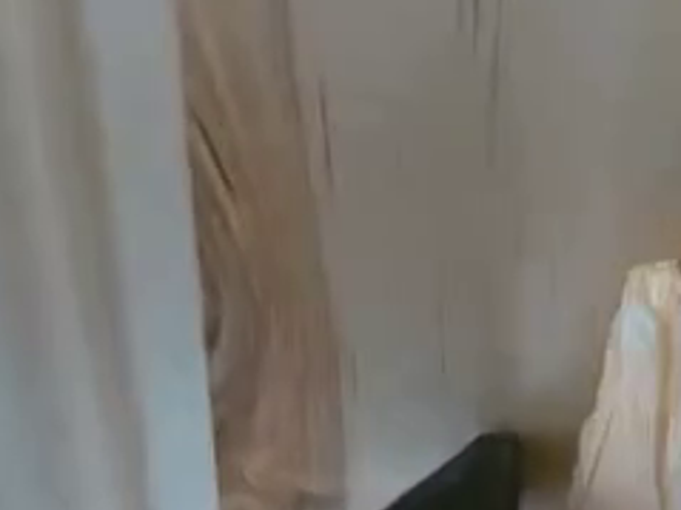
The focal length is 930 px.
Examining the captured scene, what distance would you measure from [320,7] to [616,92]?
0.029 m

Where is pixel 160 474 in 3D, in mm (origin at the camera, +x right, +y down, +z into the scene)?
(-20, 26, 115)

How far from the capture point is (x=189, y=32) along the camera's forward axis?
9.4cm

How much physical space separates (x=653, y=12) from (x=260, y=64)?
0.037 meters

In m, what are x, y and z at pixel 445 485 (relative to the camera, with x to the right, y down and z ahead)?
(0.010, 0.022, 0.087)

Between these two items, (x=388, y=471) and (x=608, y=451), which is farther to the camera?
(x=388, y=471)

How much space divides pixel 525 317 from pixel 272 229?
0.028 m

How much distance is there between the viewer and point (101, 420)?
4.47 inches

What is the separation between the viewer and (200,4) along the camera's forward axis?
93 mm

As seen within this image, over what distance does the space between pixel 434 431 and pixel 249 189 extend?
0.109ft

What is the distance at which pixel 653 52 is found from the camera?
0.277ft

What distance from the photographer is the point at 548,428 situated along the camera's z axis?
0.102m

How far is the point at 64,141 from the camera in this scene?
0.101 m

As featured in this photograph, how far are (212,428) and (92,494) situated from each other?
18 mm

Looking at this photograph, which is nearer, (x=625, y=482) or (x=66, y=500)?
(x=625, y=482)

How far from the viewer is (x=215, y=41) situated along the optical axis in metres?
0.094

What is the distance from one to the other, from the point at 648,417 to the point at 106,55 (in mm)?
62

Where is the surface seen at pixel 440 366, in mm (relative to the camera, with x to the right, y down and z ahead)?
(11, 12, 102)

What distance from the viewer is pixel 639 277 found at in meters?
0.090

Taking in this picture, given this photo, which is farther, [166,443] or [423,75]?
[166,443]

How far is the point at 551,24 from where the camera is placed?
0.086 metres
